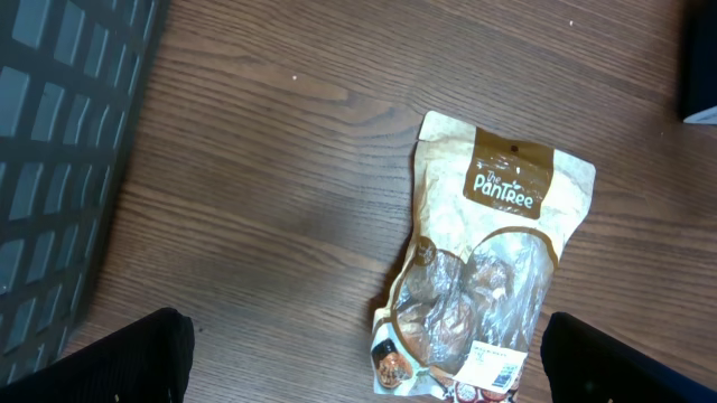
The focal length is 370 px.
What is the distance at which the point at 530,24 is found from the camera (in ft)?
1.003

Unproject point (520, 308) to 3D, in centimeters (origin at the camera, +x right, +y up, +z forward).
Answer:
(12.7, -8.4, 28.5)

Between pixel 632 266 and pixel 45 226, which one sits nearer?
pixel 45 226

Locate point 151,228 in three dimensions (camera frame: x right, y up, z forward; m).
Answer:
(-0.163, -0.021, 0.284)

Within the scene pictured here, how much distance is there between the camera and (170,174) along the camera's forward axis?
28.3 cm

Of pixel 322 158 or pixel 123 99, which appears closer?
pixel 123 99

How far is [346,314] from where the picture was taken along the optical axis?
0.303 metres

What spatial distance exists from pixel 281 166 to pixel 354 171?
0.059 metres

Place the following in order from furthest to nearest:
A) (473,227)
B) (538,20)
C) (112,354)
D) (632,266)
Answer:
(632,266)
(538,20)
(473,227)
(112,354)

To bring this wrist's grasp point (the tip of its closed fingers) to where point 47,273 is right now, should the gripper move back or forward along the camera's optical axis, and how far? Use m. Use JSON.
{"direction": "forward", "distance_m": 0.100}

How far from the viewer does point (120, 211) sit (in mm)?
280

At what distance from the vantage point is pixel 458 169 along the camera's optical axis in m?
0.285

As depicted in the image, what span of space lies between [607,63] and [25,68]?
396 mm

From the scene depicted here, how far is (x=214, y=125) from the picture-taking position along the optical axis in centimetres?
28.4

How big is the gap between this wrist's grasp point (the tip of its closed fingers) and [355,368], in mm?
237

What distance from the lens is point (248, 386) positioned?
0.981ft

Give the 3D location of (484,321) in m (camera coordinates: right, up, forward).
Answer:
(0.096, -0.092, 0.279)

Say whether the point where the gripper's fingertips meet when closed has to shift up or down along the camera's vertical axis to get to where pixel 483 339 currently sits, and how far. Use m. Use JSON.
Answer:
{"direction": "down", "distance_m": 0.072}

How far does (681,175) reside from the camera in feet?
1.074

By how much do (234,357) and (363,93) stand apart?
9.44 inches

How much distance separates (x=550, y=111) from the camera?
31.1cm

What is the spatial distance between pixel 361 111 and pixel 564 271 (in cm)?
22.7

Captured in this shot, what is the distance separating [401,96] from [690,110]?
251 millimetres

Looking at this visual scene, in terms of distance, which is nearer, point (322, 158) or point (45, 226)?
point (45, 226)

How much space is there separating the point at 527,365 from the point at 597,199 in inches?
6.32

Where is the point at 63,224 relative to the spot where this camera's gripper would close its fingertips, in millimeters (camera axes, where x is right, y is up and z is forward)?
(-162, 21, 103)

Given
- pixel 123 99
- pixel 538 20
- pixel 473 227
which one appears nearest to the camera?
pixel 123 99
